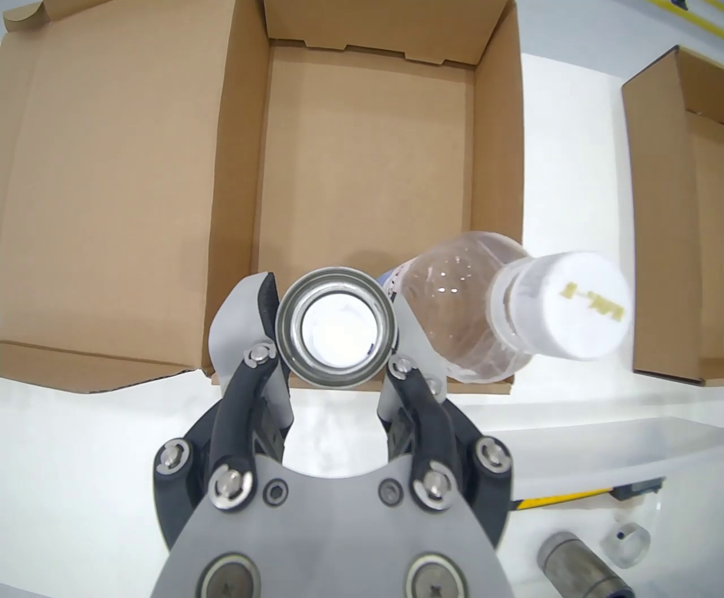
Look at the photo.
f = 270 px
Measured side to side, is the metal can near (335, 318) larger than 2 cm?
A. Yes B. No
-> A
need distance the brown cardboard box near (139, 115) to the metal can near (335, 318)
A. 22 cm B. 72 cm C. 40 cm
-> A
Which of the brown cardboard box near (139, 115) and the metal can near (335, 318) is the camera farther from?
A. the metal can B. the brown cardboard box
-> B
